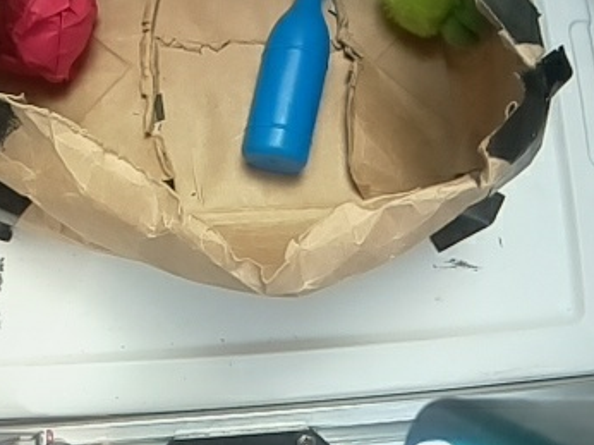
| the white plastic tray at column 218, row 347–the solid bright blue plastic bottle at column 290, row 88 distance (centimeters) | 13 |
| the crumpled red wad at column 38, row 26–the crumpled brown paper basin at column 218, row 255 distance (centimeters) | 15 |
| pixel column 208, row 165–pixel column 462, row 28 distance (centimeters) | 14 |
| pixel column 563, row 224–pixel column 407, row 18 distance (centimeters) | 14 |
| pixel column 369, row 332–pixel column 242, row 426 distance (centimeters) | 8 |
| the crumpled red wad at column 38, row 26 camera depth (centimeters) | 24 |
